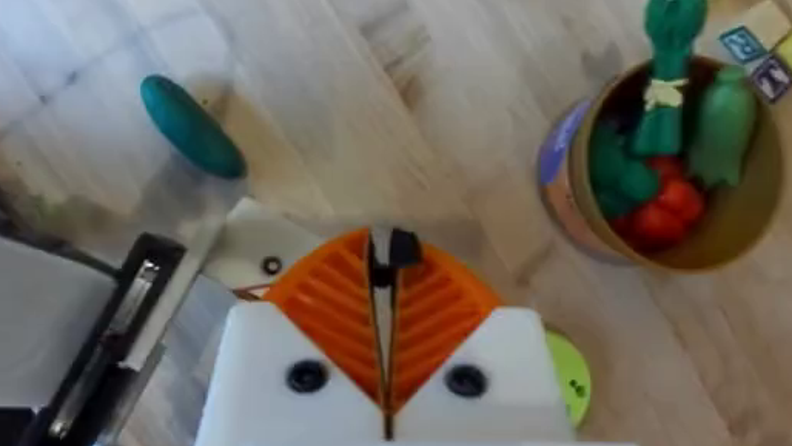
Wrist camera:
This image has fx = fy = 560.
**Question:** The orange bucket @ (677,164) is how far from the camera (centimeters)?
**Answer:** 41 centimeters from the camera.

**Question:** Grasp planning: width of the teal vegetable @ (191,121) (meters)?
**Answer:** Around 0.04 meters, I'd say.

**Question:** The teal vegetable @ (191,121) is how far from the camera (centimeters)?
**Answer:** About 40 centimeters from the camera.

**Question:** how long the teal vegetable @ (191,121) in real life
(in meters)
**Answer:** It's 0.09 meters long.

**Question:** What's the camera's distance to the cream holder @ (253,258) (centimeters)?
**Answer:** 25 centimeters or so.

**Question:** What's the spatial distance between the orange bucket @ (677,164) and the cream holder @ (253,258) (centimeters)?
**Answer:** Somewhere around 32 centimeters.

